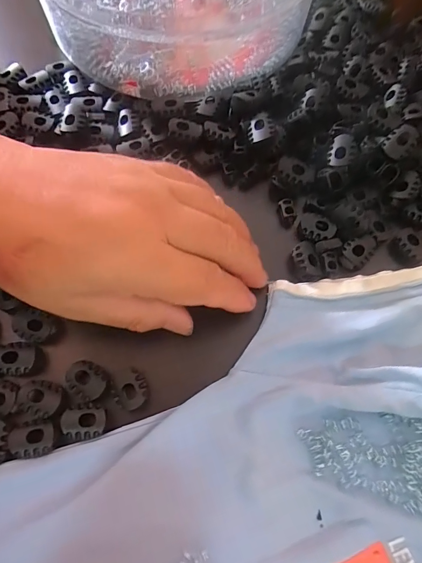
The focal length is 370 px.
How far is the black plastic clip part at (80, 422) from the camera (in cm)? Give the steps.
Opposite edges: (59, 424), (105, 424)
Physical size ≈ 2.3 cm
Size in the image = 105 - 59 = 46 px
Depth = focal length * physical size / size in the image = 370 * 2.3 / 46 = 18.5 cm
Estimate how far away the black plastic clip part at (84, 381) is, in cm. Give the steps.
Opposite edges: (64, 381), (108, 381)
Physical size ≈ 2.2 cm
Size in the image = 108 - 64 = 44 px
Depth = focal length * physical size / size in the image = 370 * 2.2 / 44 = 18.5 cm
